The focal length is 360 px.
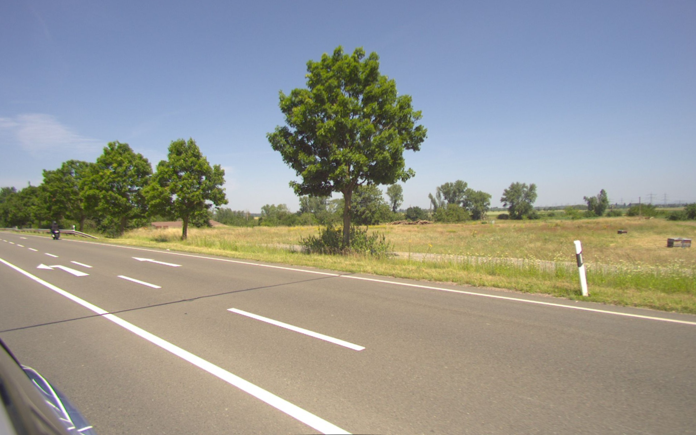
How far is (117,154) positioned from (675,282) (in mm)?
40924

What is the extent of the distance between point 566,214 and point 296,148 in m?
81.9

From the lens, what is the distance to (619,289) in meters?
7.21

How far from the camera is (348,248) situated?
15.3m

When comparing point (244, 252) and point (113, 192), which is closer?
point (244, 252)

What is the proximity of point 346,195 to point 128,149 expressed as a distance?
30594mm

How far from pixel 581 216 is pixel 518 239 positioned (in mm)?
63044

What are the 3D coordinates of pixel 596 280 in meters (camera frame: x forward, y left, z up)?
(8.24, -5.78, -1.41)

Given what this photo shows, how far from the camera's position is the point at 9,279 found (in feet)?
32.4

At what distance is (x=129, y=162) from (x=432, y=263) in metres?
34.3

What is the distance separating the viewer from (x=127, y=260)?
14526mm

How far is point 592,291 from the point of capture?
689 cm

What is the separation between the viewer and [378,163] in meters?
13.9

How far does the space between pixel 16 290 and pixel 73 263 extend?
615 centimetres

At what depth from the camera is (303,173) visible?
1389cm

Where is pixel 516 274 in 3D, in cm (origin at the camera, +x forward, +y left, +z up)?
(929, -446, -146)

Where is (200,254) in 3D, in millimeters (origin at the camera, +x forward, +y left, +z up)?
(17208, 6754, -1762)

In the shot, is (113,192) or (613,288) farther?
(113,192)

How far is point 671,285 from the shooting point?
7361mm

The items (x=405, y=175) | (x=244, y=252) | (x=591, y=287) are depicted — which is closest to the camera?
(x=591, y=287)

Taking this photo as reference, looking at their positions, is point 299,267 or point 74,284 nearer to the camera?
point 74,284

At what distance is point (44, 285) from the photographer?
8764 mm

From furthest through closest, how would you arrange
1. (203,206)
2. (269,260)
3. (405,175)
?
(203,206) > (405,175) > (269,260)
